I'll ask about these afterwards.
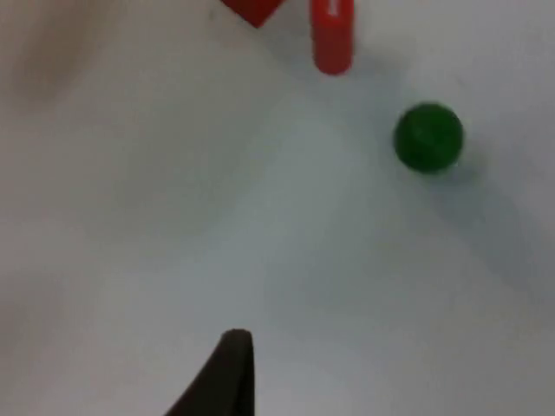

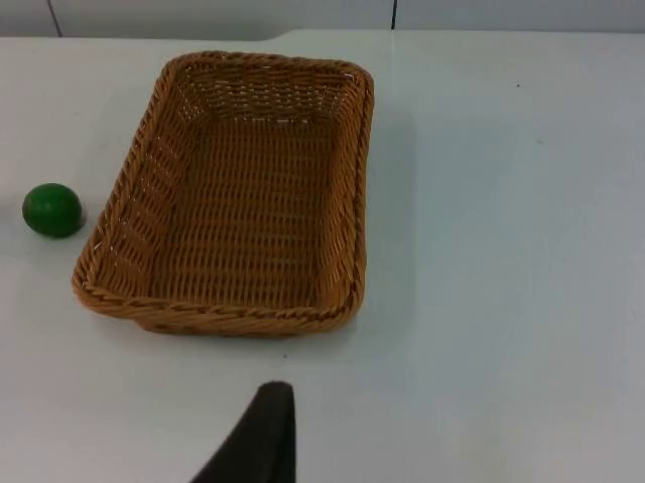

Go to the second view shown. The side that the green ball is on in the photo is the left.
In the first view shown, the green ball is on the right.
